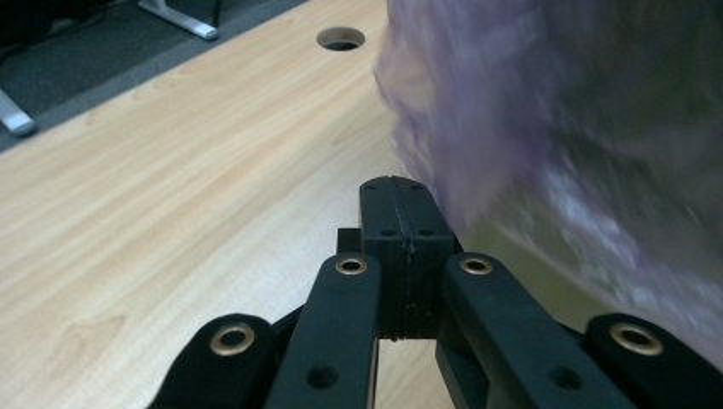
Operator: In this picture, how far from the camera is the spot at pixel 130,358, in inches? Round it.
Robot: Roughly 7 in.
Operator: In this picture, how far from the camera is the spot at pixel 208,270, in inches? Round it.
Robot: Roughly 8 in.
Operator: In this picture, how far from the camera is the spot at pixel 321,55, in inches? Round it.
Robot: Roughly 14 in.
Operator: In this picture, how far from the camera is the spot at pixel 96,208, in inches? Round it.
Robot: Roughly 9 in.
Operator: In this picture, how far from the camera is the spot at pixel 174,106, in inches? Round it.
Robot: Roughly 12 in.
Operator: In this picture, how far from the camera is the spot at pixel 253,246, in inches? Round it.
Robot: Roughly 9 in.
